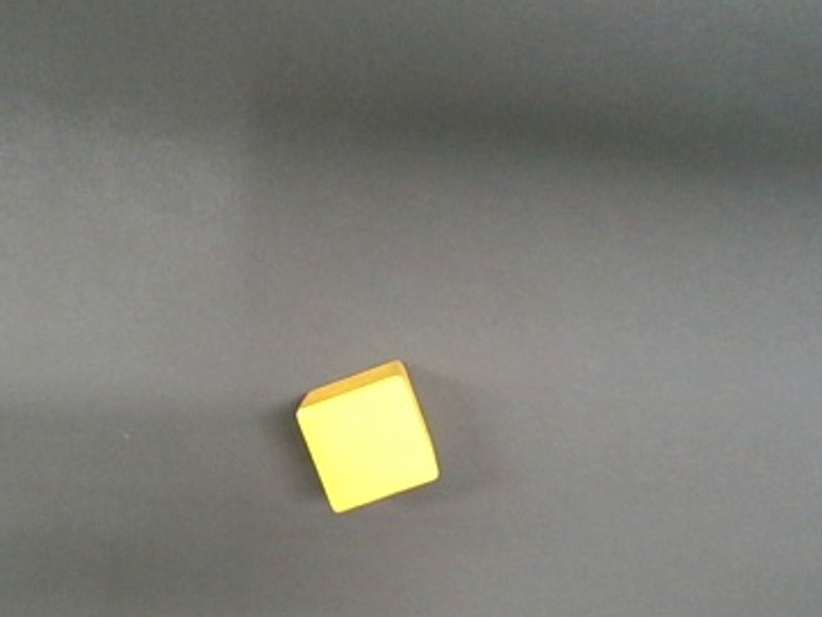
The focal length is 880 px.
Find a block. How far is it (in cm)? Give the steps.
Position in the image: (370, 438)
Edges: (346, 379), (389, 497)
Size in the image = √((389 - 346)² + (497 - 379)²) = 126 px
Physical size ≈ 5.6 cm
Distance from the camera = focal length × physical size / size in the image = 880 × 5.6 / 126 = 39.1 cm
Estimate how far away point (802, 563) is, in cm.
44.0
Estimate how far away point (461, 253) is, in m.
0.42
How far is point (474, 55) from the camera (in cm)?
41.0
